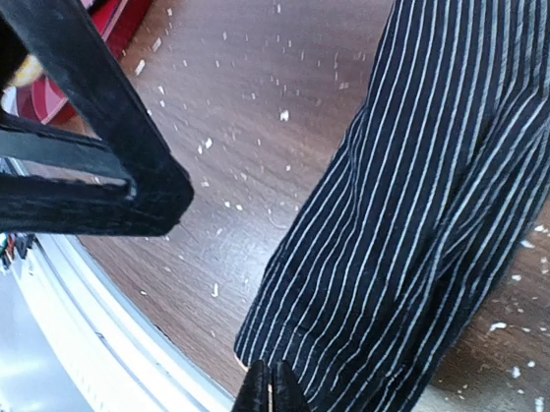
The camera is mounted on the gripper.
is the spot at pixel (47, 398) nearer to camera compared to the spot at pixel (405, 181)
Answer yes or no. no
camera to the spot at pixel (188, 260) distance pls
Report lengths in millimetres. 193
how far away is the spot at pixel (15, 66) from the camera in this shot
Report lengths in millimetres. 72
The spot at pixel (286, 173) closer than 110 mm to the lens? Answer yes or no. no
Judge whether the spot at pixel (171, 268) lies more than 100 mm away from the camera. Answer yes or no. yes
